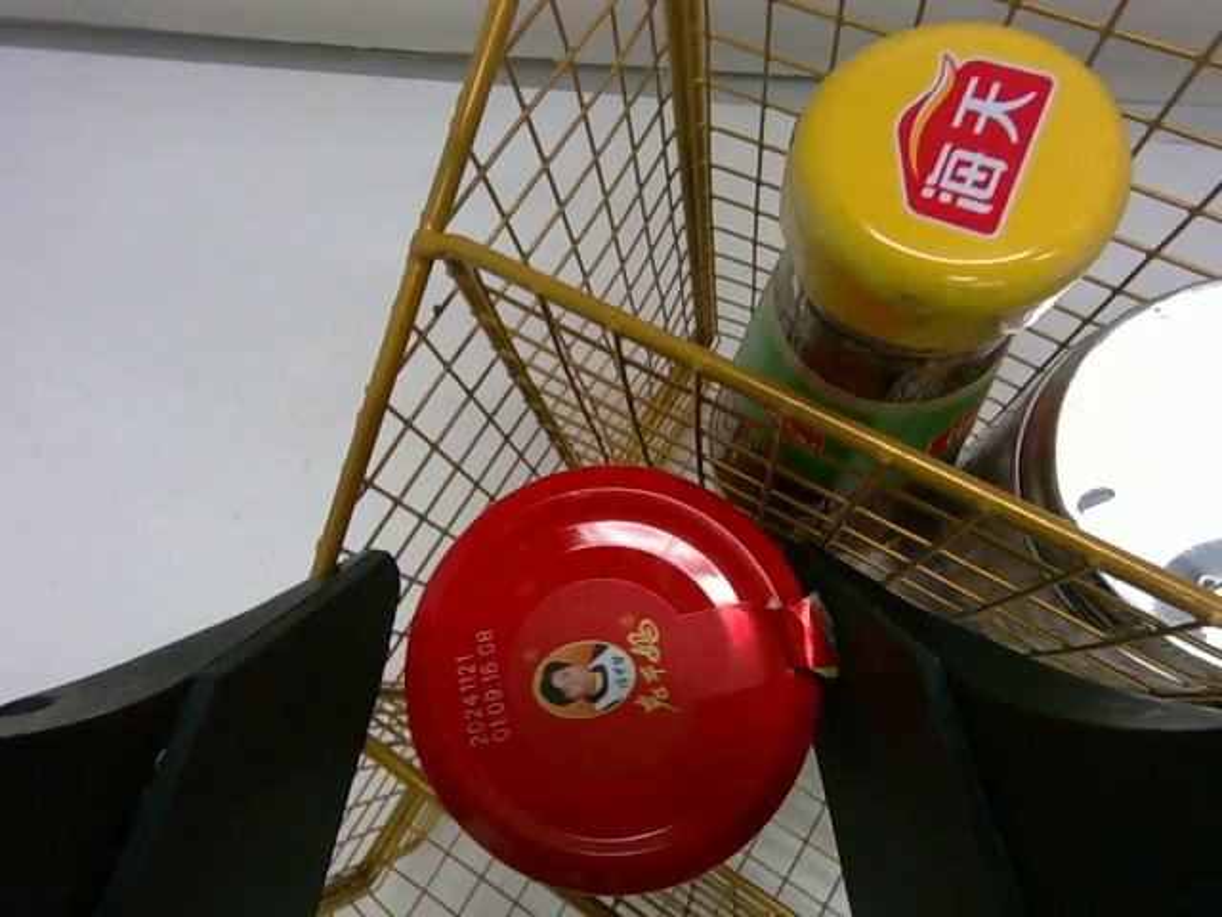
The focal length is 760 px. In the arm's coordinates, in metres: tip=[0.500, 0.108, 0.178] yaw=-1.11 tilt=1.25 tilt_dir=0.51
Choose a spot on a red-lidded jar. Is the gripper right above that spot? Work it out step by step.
Red-lidded jar: at (611, 677)
Where the gripper would land: (588, 561)
Error right in the image ≈ 0.008 m
Error up in the image ≈ -0.024 m
Image right, in the arm's axes = (cos(yaw), sin(yaw)) = (cos(-1.11), sin(-1.11)) = (0.445, -0.896)
Image up, in the arm's axes = (-sin(yaw), cos(yaw)) = (0.896, 0.445)
Move = error right × image right + error up × image up = 0.008 × (0.445, -0.896) + (-0.024) × (0.896, 0.445) = (-0.018, -0.018) m
Target = tip + move = (0.500, 0.108) + (-0.018, -0.018) = (0.482, 0.090) m
Distance to move = √((-0.018)² + (-0.018)²) = 0.025 m
Lined up (within 0.02 m)? 0.025 ≥ 0.02, so no
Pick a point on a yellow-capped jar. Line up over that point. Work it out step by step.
Yellow-capped jar: at (955, 172)
Where the gripper would land: (588, 561)
Error right in the image ≈ 0.051 m
Error up in the image ≈ 0.015 m
Image right, in the arm's axes = (cos(yaw), sin(yaw)) = (cos(-1.11), sin(-1.11)) = (0.445, -0.896)
Image up, in the arm's axes = (-sin(yaw), cos(yaw)) = (0.896, 0.445)
Move = error right × image right + error up × image up = 0.051 × (0.445, -0.896) + 0.015 × (0.896, 0.445) = (0.036, -0.039) m
Target = tip + move = (0.500, 0.108) + (0.036, -0.039) = (0.536, 0.069) m
Distance to move = √(0.036² + (-0.039)²) = 0.053 m
Already lined up (within 0.02 m)? 0.053 ≥ 0.02, so no
